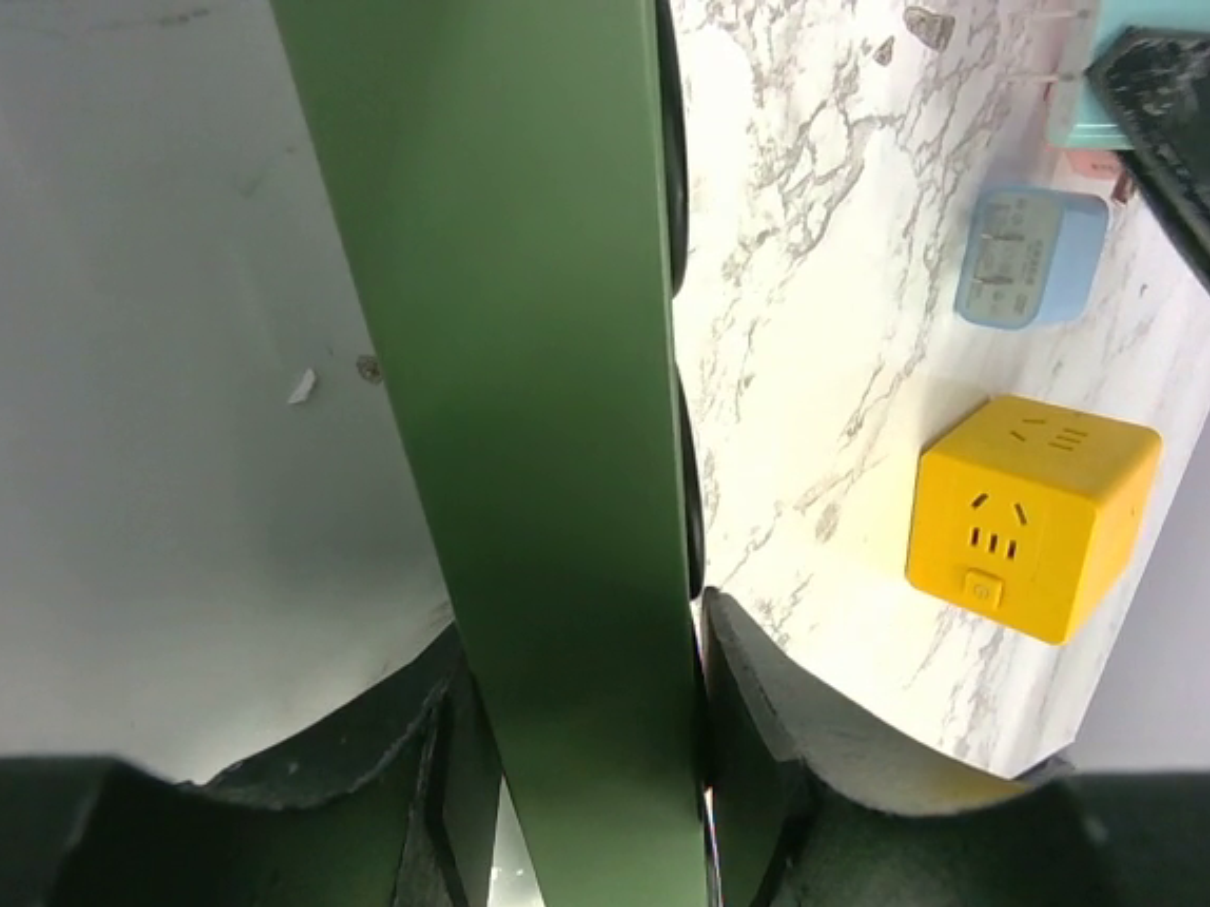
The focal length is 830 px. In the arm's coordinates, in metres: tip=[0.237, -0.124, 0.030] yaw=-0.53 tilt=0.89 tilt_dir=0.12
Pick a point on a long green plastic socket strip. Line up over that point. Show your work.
Long green plastic socket strip: at (483, 127)
Going straight down, the gripper lands at: (521, 570)
Error right in the image ~ -0.047 m
Error up in the image ~ 0.077 m
Image right, in the arm's axes = (cos(yaw), sin(yaw)) = (cos(-0.53), sin(-0.53)) = (0.863, -0.506)
Image up, in the arm's axes = (-sin(yaw), cos(yaw)) = (0.506, 0.863)
Move = error right * image right + error up * image up = -0.047 * (0.863, -0.506) + 0.077 * (0.506, 0.863) = (-0.002, 0.090) m
Goal = tip + move = (0.237, -0.124) + (-0.002, 0.090) = (0.235, -0.034) m
Length of the move = sqrt((-0.002)**2 + 0.090**2) = 0.090 m
Lined up to begin with (within 0.02 m)? 0.090 >= 0.02, so no
